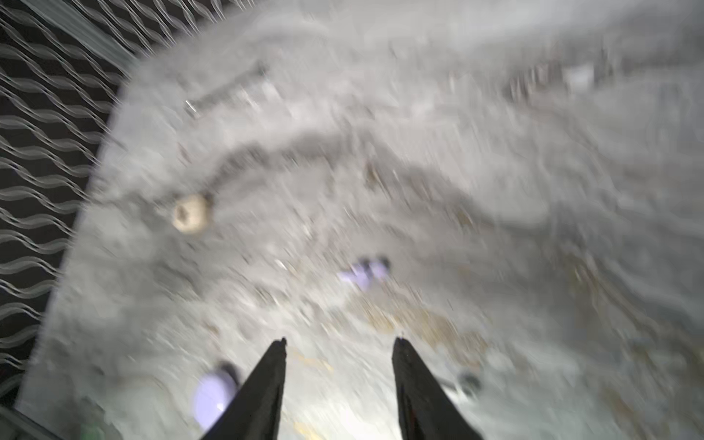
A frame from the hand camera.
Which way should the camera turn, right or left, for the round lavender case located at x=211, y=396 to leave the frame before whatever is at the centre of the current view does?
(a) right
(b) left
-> a
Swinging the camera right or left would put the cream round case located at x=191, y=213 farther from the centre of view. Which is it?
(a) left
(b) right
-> b
